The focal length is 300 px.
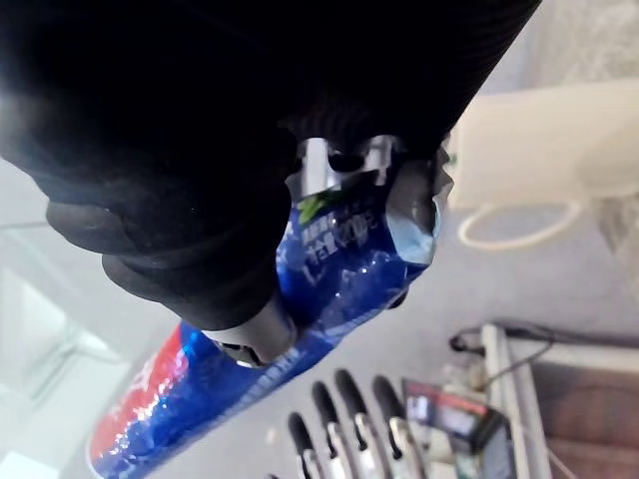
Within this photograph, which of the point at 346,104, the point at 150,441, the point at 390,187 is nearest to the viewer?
the point at 346,104

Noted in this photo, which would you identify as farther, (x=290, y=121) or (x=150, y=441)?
(x=150, y=441)

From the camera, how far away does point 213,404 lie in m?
0.101

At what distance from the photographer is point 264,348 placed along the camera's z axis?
0.083m

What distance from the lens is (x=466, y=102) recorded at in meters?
0.074

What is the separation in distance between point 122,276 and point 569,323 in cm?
108.5

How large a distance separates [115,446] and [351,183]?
0.477 feet

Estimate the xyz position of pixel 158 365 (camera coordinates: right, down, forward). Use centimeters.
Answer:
(-5.4, 4.0, 10.5)

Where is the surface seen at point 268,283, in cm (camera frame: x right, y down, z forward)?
(-1.1, 0.8, 7.3)

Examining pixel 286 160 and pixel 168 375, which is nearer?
pixel 286 160

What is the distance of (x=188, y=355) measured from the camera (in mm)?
96

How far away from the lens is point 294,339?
92mm

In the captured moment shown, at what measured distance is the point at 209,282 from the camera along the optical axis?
0.062 meters

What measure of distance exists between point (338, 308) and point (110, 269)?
61mm

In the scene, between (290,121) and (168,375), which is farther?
(168,375)

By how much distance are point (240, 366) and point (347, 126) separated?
78 mm

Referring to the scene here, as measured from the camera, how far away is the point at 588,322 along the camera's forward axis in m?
0.801

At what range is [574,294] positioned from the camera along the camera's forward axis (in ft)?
2.456

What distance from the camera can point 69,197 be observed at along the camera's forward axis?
0.157 feet

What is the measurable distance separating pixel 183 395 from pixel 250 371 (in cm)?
2.5

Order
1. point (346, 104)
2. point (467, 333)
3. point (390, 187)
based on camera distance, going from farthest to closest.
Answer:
point (467, 333) → point (390, 187) → point (346, 104)

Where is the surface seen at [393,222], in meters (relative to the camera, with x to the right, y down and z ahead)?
(0.024, -0.009, 0.087)
